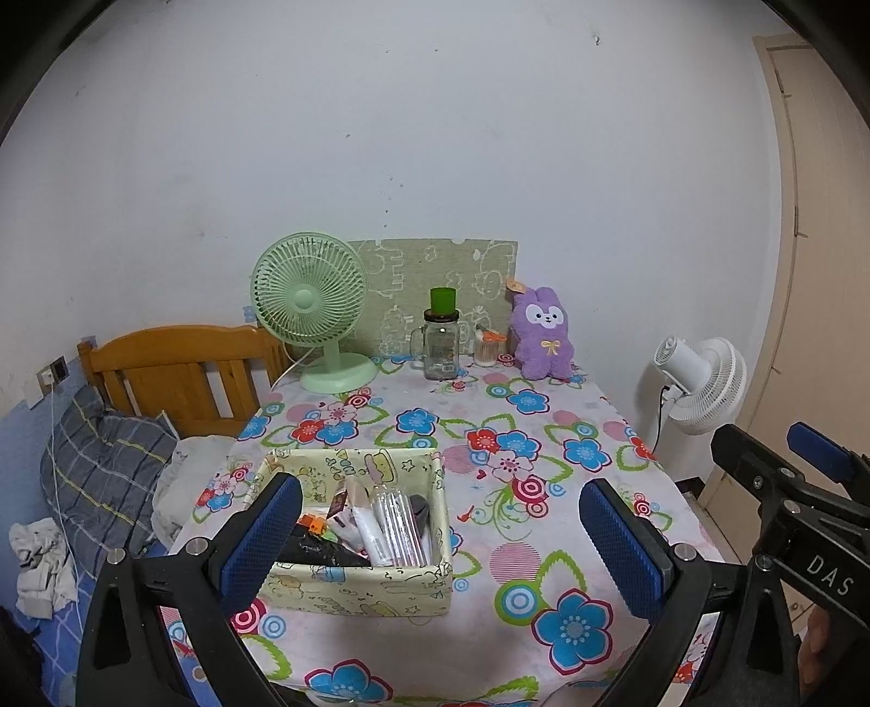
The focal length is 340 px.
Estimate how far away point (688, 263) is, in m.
0.738
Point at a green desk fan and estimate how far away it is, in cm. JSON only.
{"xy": [313, 305], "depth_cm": 53.3}
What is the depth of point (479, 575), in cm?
31.2
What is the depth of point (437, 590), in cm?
23.6
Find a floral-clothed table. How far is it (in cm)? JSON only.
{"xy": [479, 435], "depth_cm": 53.5}
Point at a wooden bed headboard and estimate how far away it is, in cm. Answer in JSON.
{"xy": [174, 370], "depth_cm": 76.7}
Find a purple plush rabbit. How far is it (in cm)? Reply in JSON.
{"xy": [541, 340], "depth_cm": 69.5}
